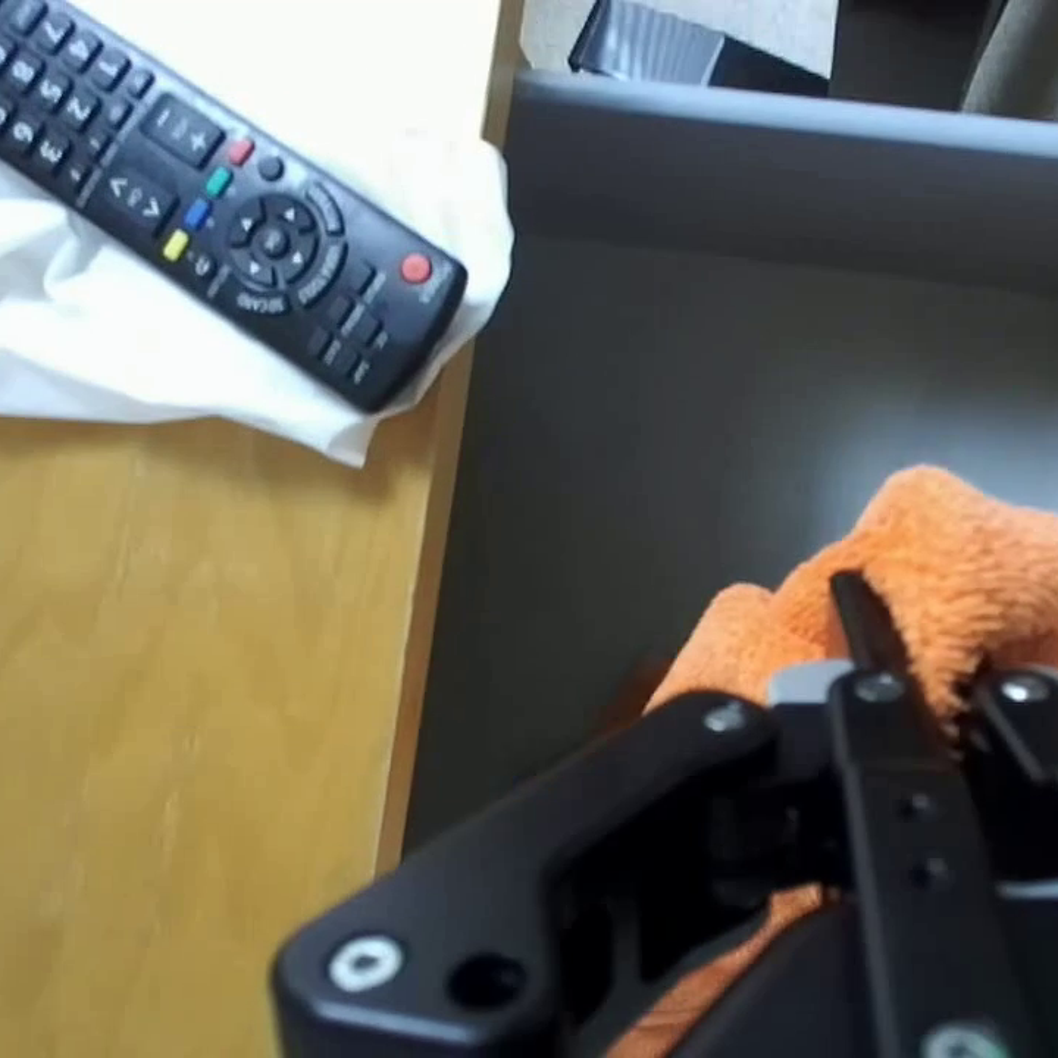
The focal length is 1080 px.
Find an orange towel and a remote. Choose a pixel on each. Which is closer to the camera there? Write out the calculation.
Orange towel: pixel (1020, 585), depth ≈ 15.3 cm
Remote: pixel (269, 240), depth ≈ 30.6 cm
Comparison: 15.3 < 30.6
Answer: orange towel
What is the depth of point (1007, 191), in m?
0.426
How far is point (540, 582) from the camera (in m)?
0.561
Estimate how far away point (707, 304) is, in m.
0.562
